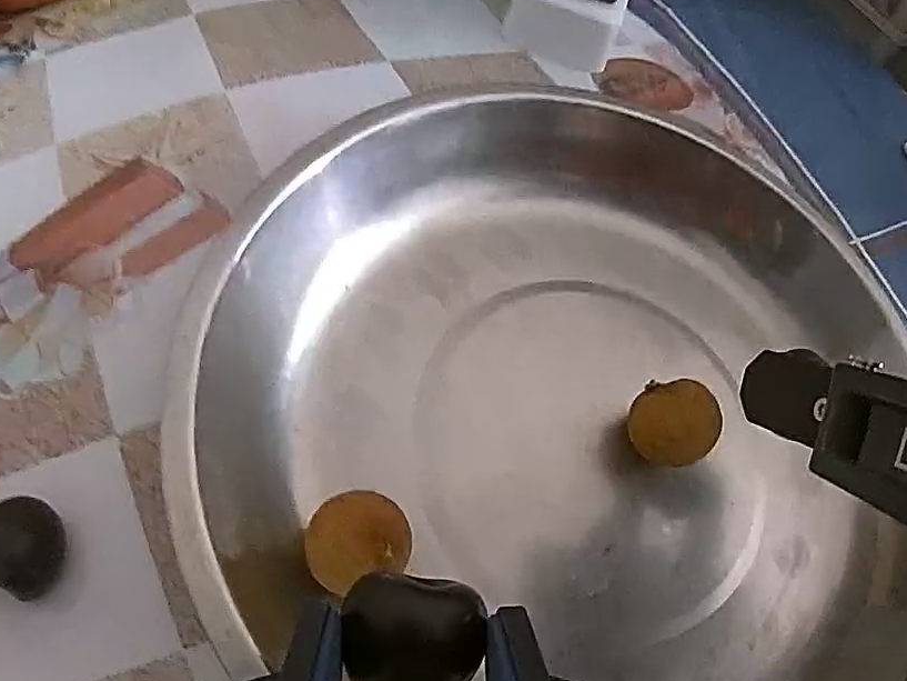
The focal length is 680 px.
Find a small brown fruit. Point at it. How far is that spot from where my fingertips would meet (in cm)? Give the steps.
Where the fingertips would meet: pixel (403, 621), depth ≈ 13.1 cm
Small brown fruit: pixel (673, 421), depth ≈ 17.5 cm
Ahead = object depth - fingertip depth = 17.5 - 13.1 = 4.4 cm
Right of the fingertips ≈ 7.3 cm
Down from the fingertips ≈ -4.1 cm
Total distance = sqrt(ahead^2 + right^2 + down^2) = sqrt(4.4^2 + 7.3^2 + (-4.1)^2) = 9.5 cm
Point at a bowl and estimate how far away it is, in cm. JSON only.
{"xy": [439, 311], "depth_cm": 20.1}
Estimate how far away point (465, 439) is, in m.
0.19
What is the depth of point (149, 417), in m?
0.18
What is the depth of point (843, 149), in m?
0.28
